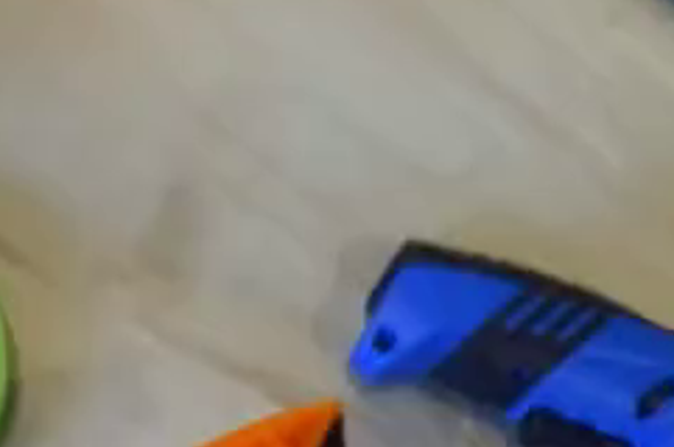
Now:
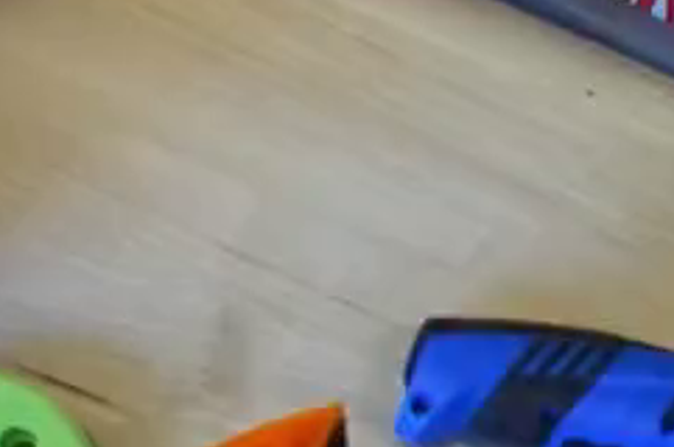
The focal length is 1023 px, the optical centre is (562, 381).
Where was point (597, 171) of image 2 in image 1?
[606, 109]
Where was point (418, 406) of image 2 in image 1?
[381, 342]
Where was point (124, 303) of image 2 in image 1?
[58, 147]
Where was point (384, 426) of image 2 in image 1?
[337, 355]
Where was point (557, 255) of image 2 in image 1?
[551, 192]
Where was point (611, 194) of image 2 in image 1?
[616, 136]
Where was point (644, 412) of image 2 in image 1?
[622, 390]
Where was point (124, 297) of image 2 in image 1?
[59, 141]
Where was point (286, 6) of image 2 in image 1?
out of view
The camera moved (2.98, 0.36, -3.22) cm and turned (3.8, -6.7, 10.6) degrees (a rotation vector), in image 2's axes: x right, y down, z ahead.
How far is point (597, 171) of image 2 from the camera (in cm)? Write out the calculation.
Same point in image 1: (606, 109)
Lens distortion: small
Corrected for the turn = (606, 109) rotated by (-3.8, 6.7, -10.6) degrees = (680, 164)
Parallax in x = 680 - 597 = 83 px
Pixels from centre = 680 - 562 = 118 px
Depth = (focal length · move right - pixels from centre · move ahead) / parallax = (1023 · 2.98 - 118 · (-3.22)) / 83 = (3048.54 - (-379.96)) / 83 = 3428.5 / 83 = 41.3 cm
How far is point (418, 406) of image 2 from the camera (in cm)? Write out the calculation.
Same point in image 1: (381, 342)
Lens distortion: small
Corrected for the turn = (381, 342) rotated by (-3.8, 6.7, -10.6) degrees = (504, 432)
Parallax in x = 504 - 418 = 86 px
Pixels from centre = 504 - 562 = -58 px
Depth = (focal length · move right - pixels from centre · move ahead) / parallax = (1023 · 2.98 - (-58) · (-3.22)) / 86 = (3048.54 - 186.76) / 86 = 2861.78 / 86 = 33.3 cm
